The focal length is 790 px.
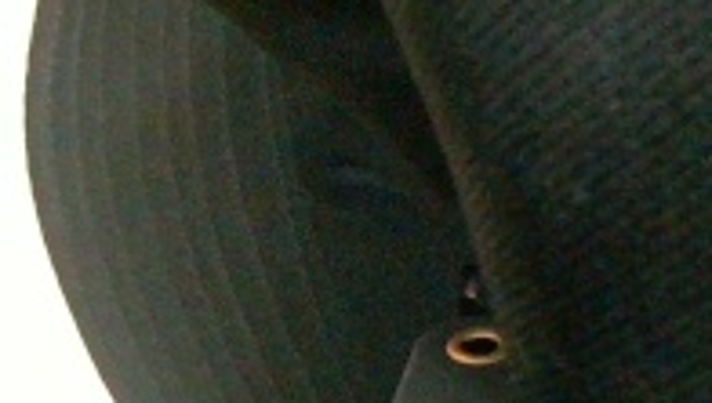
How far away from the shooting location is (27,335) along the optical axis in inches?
16.11

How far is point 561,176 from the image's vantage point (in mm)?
50

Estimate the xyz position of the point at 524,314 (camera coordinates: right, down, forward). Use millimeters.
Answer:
(12, 8, 56)

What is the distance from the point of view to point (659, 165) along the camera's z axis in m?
0.047

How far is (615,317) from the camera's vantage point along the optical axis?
0.168ft

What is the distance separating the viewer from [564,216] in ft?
0.168

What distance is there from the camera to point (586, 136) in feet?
0.159

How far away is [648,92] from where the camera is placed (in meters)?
0.046

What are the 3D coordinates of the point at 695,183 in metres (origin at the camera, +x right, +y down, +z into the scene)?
(0.021, -0.001, 0.046)

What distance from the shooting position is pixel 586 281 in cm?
5.2

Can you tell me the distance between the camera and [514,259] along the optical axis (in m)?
0.055
